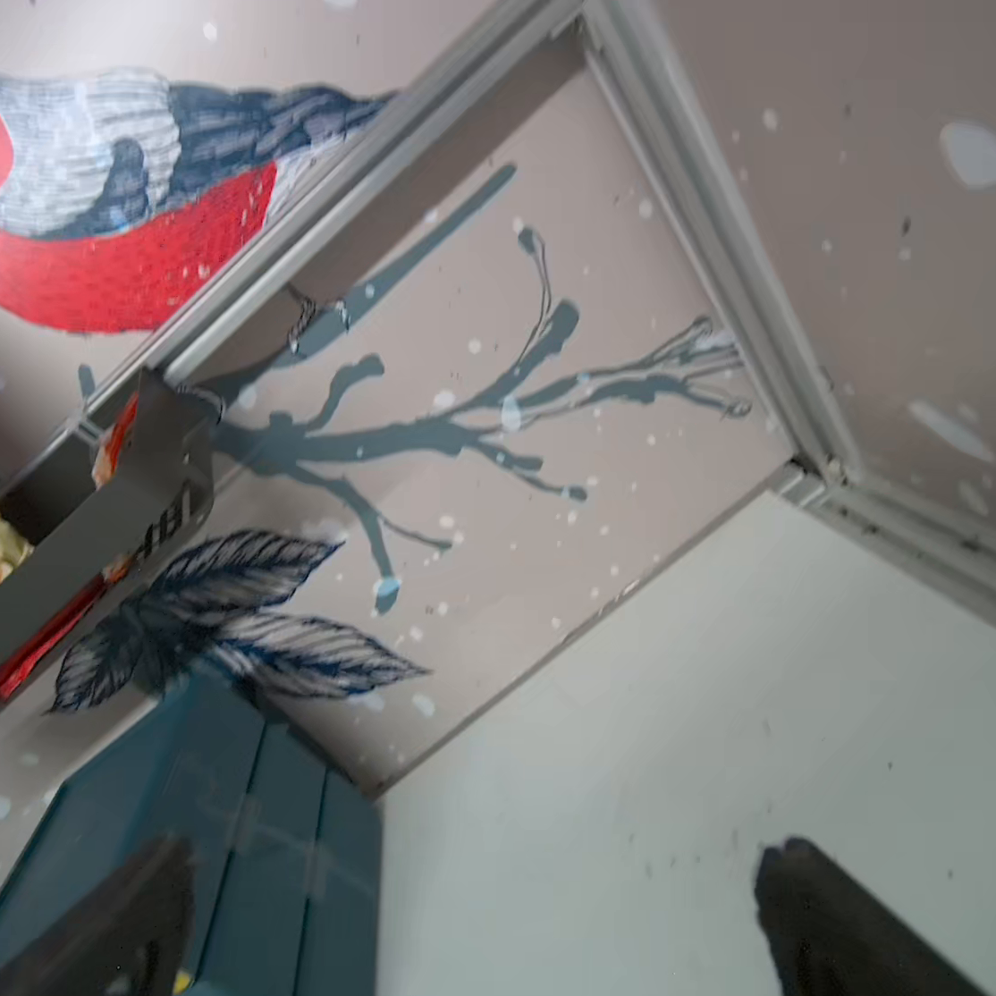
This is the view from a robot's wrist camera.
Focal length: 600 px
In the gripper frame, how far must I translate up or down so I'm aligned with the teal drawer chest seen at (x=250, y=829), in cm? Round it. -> 30 centimetres down
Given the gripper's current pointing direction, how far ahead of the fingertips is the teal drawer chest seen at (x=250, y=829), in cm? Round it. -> 24 centimetres
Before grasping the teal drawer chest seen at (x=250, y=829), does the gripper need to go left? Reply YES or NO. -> YES
